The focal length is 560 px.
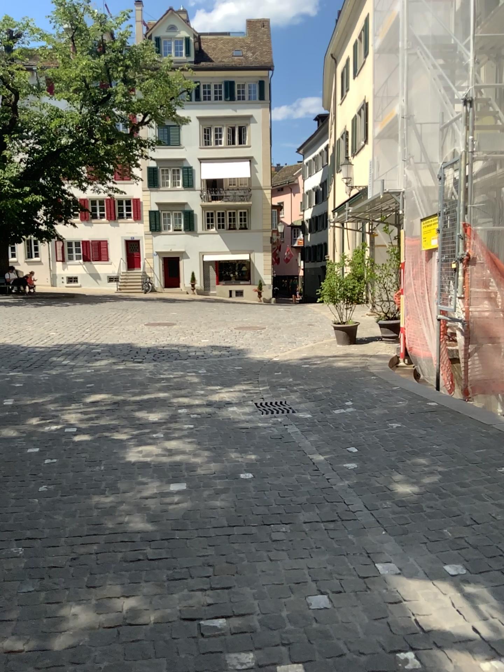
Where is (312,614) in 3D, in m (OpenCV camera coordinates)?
(0.24, 1.15, 2.29)

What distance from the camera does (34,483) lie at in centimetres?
368

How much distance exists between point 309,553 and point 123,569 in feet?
2.99

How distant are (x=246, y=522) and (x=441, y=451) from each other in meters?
1.82

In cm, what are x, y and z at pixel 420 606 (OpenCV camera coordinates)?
(70, 115, 235)

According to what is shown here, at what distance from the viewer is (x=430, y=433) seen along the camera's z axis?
15.2 ft

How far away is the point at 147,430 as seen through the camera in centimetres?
488

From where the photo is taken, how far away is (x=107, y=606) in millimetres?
2342

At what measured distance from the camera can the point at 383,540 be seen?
2.93 metres

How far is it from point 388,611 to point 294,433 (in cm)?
256

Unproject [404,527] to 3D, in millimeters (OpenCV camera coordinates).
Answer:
(832, 1065, 3070)

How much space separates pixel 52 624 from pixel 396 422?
3.46m

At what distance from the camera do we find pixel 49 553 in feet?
9.12

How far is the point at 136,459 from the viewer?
416 centimetres

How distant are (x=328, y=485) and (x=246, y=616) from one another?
1522 millimetres

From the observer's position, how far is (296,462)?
416 cm

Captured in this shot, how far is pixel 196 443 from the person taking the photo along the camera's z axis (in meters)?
4.55
